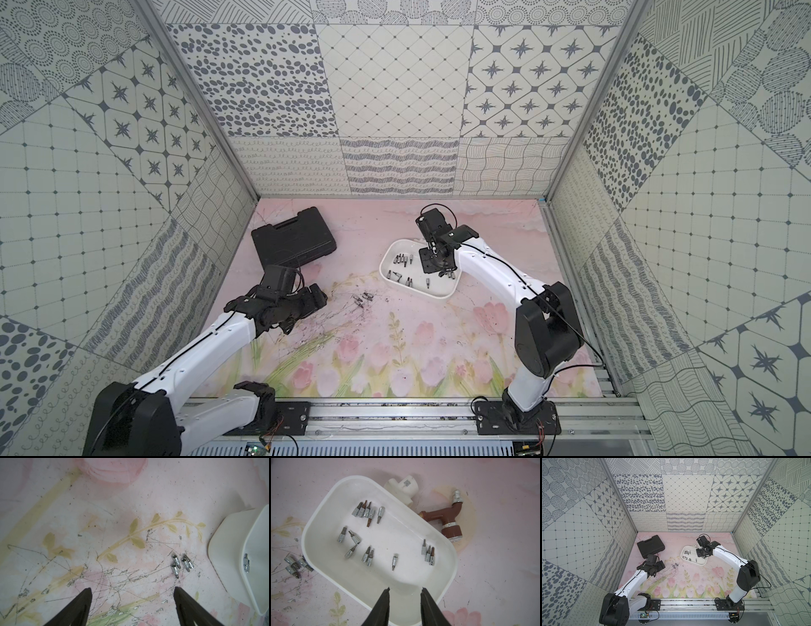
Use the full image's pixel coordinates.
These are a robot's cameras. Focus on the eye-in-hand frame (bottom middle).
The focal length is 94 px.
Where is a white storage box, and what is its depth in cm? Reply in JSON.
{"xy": [402, 539], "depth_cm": 21.8}
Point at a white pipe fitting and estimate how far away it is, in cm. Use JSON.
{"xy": [405, 489], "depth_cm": 18.5}
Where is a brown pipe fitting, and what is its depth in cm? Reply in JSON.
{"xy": [445, 516], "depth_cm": 20.1}
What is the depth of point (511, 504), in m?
0.232
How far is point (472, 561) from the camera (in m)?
0.229
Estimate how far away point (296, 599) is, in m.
0.214
